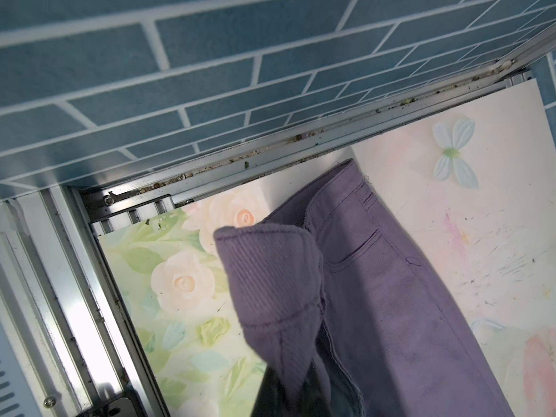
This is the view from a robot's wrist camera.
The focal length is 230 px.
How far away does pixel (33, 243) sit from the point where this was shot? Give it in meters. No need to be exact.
0.25 meters

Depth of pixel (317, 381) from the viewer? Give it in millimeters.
72 millimeters

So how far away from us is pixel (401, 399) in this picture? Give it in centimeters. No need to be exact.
30 centimeters

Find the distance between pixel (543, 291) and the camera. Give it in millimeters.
375 millimeters

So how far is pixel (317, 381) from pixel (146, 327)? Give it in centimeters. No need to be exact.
26 centimeters

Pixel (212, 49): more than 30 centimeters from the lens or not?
no

